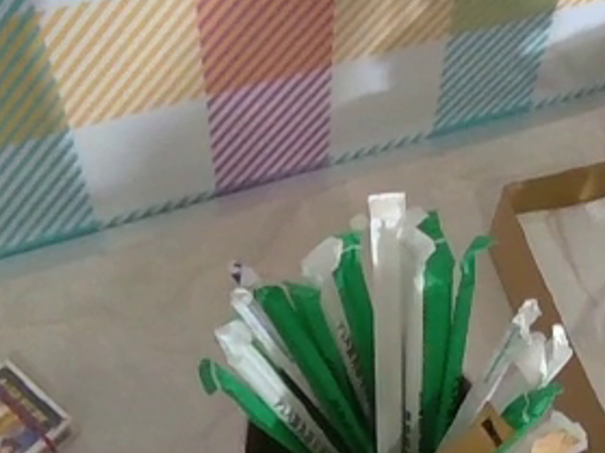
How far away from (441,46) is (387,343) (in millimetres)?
319

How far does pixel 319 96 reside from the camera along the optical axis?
594 millimetres

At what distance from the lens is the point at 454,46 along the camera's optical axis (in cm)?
60.7

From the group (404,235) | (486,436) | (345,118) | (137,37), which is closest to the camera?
(486,436)

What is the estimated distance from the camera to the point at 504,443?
0.288 m

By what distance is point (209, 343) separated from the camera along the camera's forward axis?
0.531 metres

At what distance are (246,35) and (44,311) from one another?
214 millimetres

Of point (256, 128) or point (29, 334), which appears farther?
point (256, 128)

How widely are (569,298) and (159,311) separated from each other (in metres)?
0.256

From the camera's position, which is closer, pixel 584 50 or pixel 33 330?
pixel 33 330

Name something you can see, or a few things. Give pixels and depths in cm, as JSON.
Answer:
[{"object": "brown cardboard tray", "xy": [523, 259], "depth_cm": 52.3}]

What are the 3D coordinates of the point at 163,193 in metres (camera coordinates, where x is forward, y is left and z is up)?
(0.606, 0.097, 0.022)

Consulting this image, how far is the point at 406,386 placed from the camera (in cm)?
34.9

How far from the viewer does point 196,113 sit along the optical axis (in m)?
0.564

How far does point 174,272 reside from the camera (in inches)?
22.24

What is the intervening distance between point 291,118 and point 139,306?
0.547ft

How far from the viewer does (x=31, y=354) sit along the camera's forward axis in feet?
1.724

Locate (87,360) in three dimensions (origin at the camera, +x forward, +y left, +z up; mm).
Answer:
(522, 131, -82)
